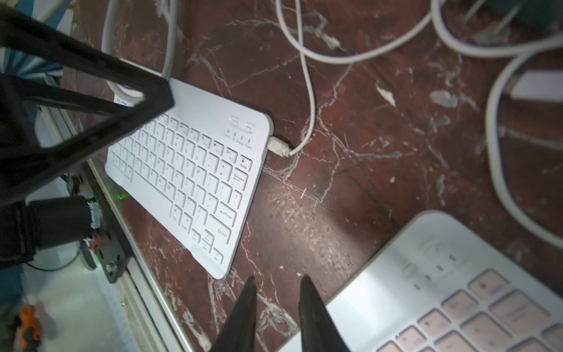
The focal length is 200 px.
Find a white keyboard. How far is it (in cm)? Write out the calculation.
Location: (186, 165)
Opposite edges: (162, 225), (213, 94)
Size in the image = sqrt((213 - 162)^2 + (225 - 94)^2) = 141 px
Physical size: about 15.1 cm
Distance = focal length * physical size / size in the image = 200 * 15.1 / 141 = 21.4 cm
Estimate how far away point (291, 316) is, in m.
0.159
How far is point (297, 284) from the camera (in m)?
0.155
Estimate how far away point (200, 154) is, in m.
0.191
